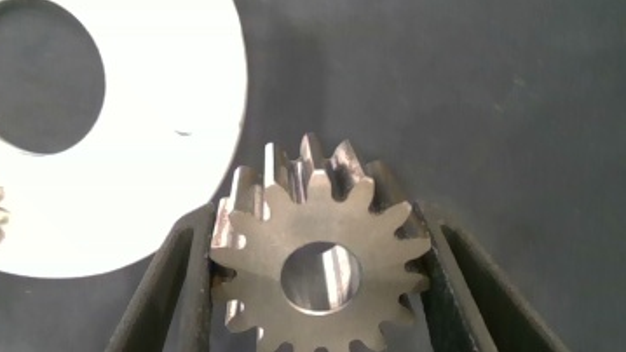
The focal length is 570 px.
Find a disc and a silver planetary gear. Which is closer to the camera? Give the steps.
Disc: at (100, 196), depth ≈ 19.5 cm
Silver planetary gear: at (297, 276), depth ≈ 11.3 cm
Compare the depths: 11.3 < 19.5
Closer: silver planetary gear
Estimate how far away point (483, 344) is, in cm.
8.2
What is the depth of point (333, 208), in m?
0.099
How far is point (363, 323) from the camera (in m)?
0.109
